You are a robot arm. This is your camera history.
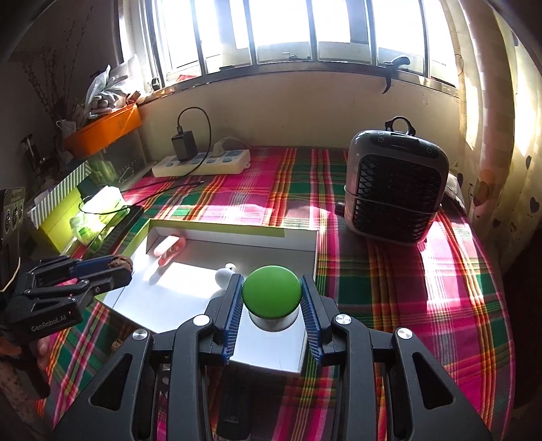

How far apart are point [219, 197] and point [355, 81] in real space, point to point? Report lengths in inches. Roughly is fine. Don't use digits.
fifteen inches

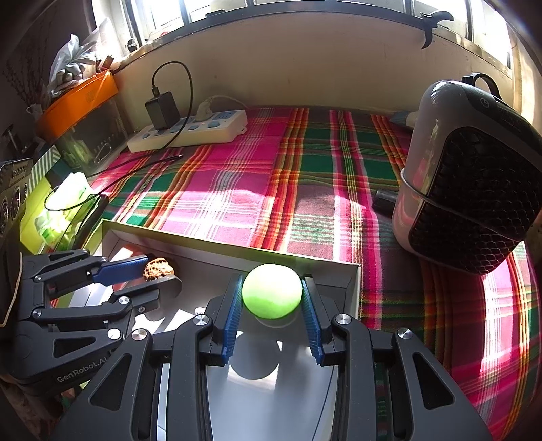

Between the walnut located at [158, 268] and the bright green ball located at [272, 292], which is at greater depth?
the walnut

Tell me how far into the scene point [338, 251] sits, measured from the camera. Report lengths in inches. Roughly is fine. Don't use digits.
six inches

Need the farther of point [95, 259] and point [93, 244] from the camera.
point [93, 244]

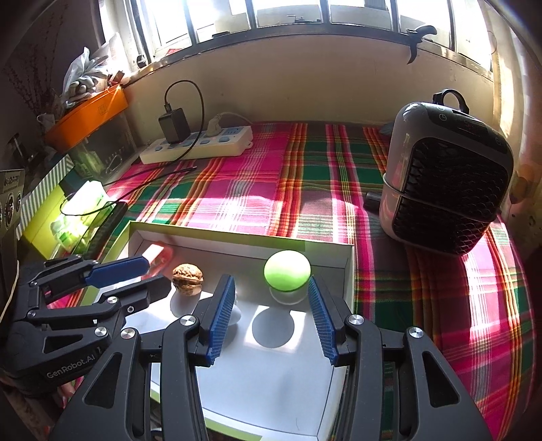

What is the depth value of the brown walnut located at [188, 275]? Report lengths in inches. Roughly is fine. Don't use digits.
six inches

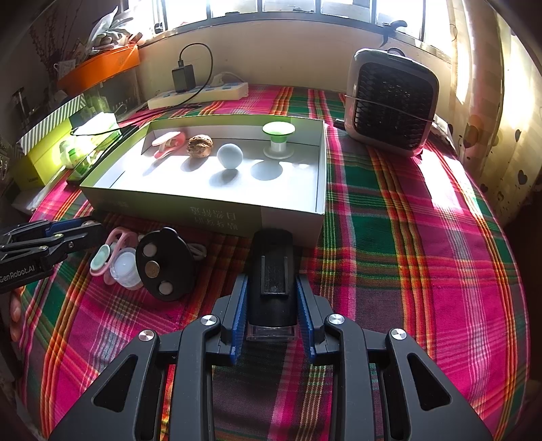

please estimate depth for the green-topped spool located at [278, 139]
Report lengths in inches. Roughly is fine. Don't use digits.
eight inches

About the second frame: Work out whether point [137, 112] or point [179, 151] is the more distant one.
point [137, 112]

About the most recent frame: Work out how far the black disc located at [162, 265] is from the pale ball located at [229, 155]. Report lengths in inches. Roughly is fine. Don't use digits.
five inches

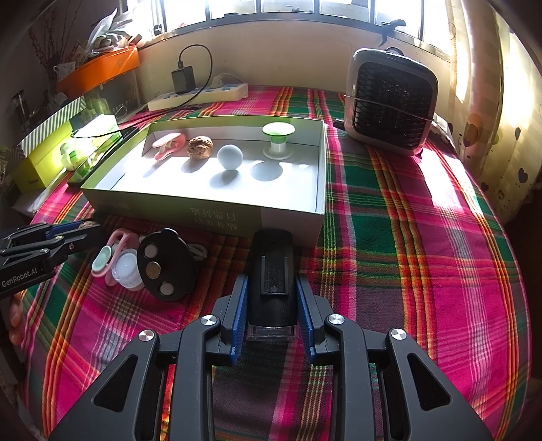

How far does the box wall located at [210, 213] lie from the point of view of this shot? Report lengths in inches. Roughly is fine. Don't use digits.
five inches

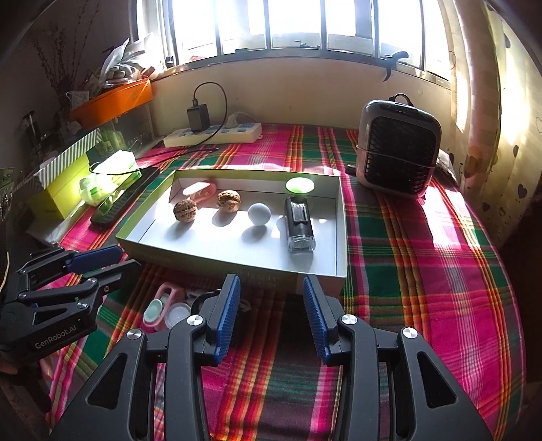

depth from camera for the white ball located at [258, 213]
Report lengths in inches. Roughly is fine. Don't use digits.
nine inches

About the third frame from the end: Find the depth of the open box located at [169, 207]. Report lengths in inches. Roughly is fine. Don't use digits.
five inches

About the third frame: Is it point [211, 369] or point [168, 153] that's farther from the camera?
point [168, 153]

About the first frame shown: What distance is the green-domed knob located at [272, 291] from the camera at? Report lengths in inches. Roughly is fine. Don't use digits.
four inches

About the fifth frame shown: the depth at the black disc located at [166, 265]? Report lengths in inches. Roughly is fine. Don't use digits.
five inches

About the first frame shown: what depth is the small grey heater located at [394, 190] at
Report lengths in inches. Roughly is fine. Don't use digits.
seven inches

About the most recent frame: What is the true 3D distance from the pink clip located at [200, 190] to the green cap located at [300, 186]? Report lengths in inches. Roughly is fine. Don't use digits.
five inches

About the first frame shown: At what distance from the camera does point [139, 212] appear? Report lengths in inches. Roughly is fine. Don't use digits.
thirteen inches

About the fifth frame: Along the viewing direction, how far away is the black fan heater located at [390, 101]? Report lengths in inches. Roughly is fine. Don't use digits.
seven inches

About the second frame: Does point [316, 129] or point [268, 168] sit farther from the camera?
point [316, 129]

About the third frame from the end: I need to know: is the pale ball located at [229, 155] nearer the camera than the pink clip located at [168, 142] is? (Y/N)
Y

